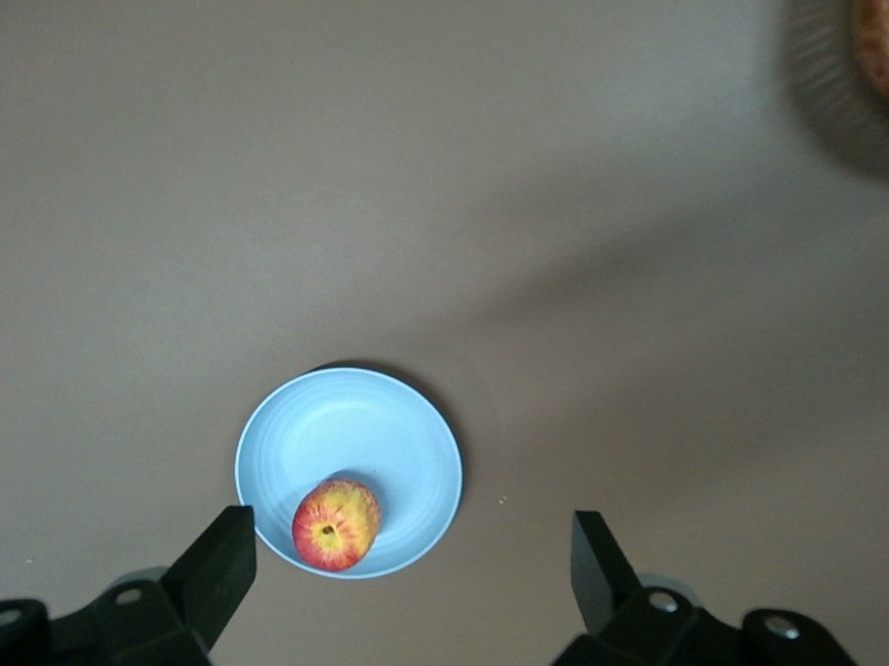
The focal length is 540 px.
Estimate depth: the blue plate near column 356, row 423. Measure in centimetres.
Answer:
approx. 48.2 centimetres
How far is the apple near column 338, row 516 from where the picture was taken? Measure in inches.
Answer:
approx. 17.3 inches
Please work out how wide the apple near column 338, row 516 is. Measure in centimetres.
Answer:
approx. 6.7 centimetres
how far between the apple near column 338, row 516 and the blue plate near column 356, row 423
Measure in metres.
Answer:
approx. 0.082 metres
